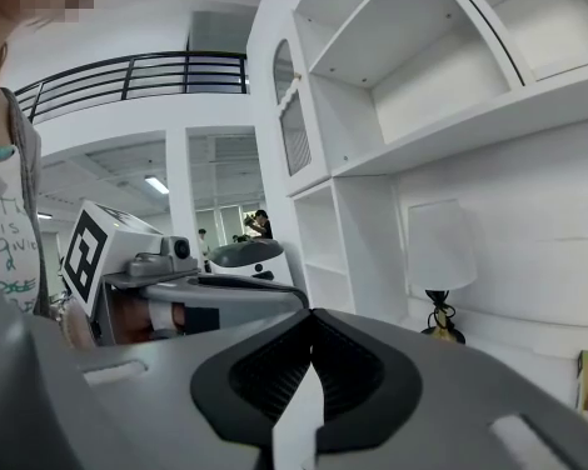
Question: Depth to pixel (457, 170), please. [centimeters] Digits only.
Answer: 35.3

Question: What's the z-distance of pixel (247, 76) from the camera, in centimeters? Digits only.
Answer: 211.5

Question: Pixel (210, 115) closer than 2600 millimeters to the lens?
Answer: yes

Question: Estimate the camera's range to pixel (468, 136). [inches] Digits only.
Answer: 8.6

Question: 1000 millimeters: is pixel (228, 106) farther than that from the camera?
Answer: yes

